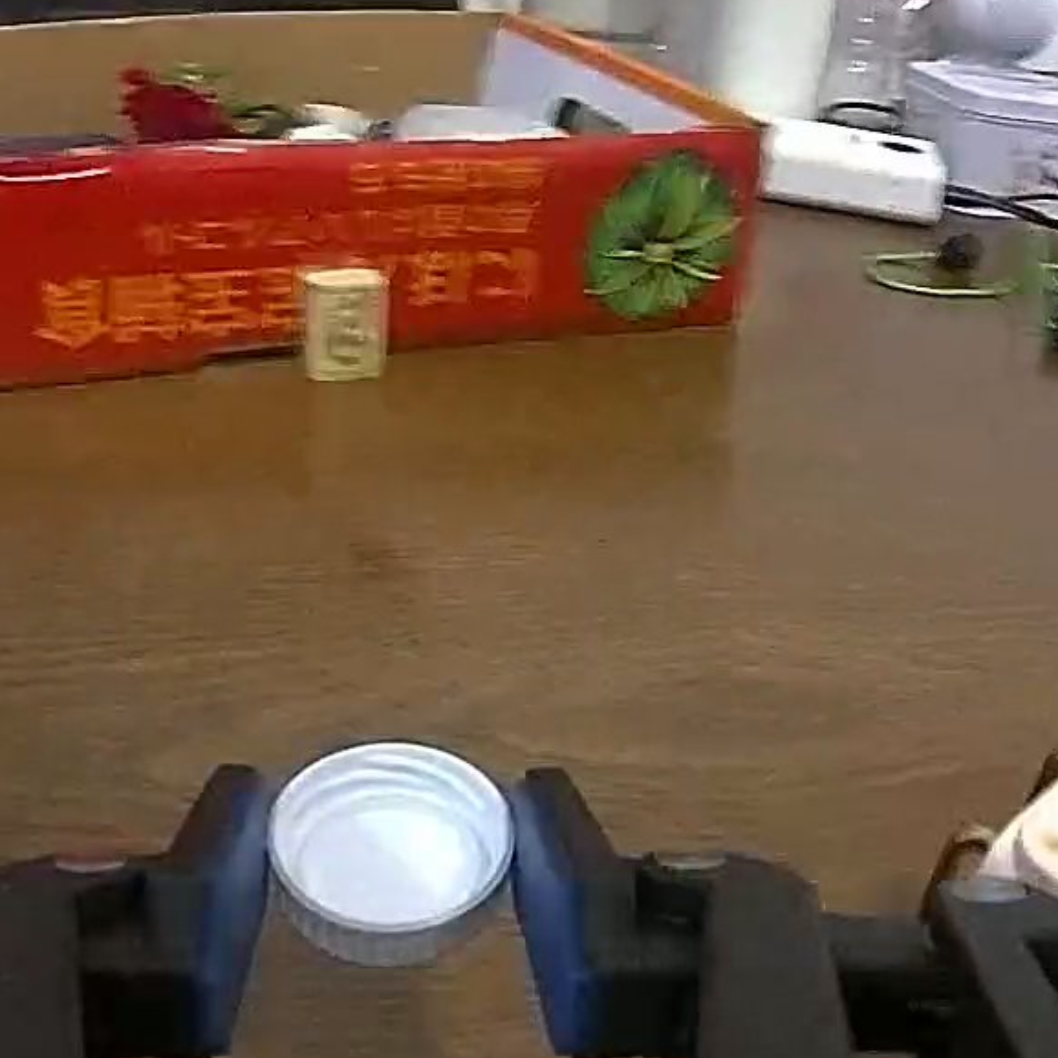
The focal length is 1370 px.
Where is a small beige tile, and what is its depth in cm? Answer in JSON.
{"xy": [346, 326], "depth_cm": 40.2}
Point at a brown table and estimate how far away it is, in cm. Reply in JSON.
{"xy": [227, 561], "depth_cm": 31.7}
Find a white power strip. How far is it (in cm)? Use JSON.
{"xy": [850, 167], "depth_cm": 59.4}
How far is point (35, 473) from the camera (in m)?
0.352
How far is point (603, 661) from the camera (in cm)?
29.0
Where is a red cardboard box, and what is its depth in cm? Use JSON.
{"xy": [246, 268], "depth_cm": 39.6}
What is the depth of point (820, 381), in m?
0.432
